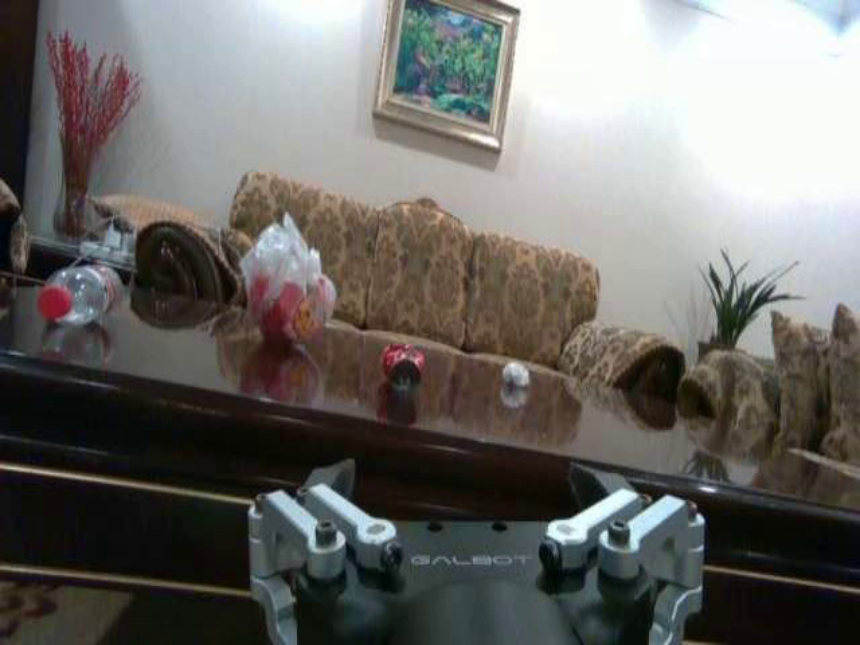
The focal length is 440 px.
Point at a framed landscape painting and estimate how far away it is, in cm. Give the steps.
Location: (445, 65)
Opposite edges: (380, 63), (511, 79)
Size in the image = sqrt((511 - 380)**2 + (79 - 63)**2) = 132 px
Actual size ~ 77.3 cm
Distance from the camera = focal length * actual size / size in the image = 440 * 77.3 / 132 = 257.7 cm
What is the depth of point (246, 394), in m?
0.522
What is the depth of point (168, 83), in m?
2.382
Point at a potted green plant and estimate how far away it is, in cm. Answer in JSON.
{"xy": [735, 303], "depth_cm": 261.3}
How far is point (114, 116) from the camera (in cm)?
227.4
